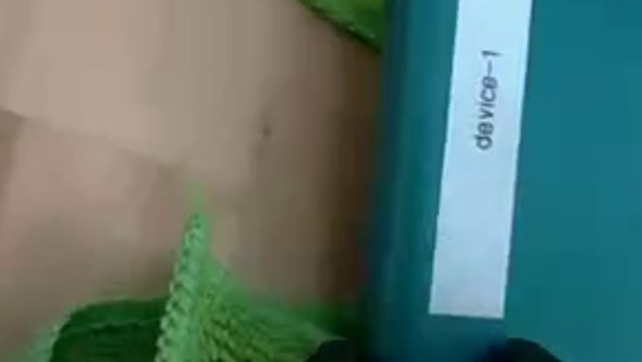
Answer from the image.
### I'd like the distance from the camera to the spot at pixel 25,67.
around 9.9 cm

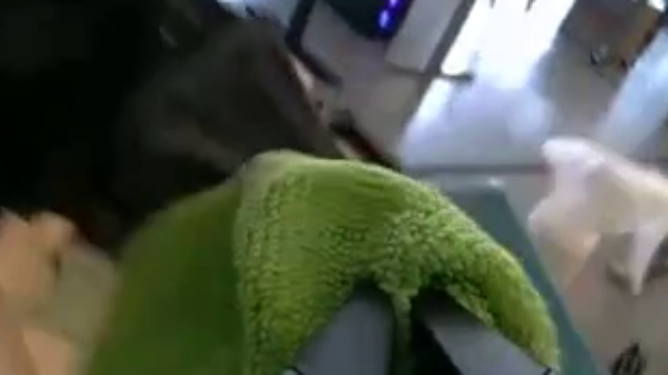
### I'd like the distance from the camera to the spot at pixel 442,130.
around 312.8 cm

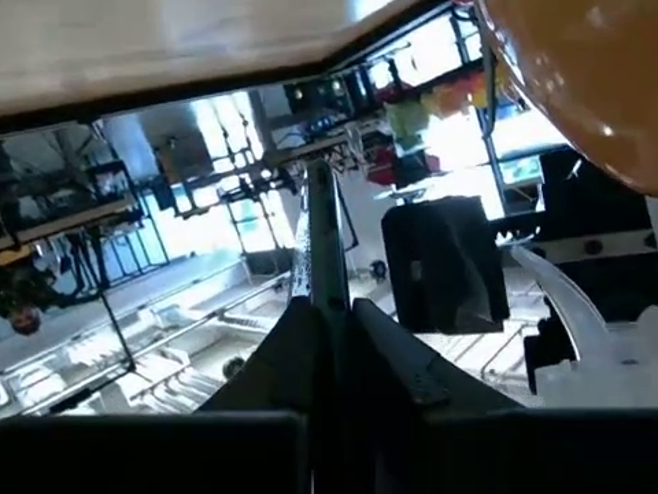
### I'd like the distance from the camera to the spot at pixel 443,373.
around 7.0 cm

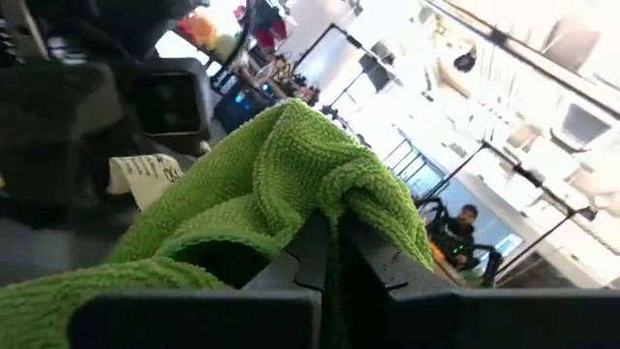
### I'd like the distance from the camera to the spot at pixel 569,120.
around 272.1 cm

